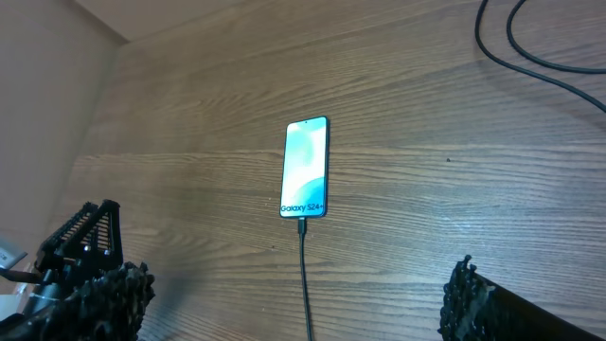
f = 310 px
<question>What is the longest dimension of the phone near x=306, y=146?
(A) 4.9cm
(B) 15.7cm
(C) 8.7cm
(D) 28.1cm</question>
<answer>B</answer>
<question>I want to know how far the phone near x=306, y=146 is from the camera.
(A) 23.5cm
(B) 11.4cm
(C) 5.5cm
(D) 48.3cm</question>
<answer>D</answer>
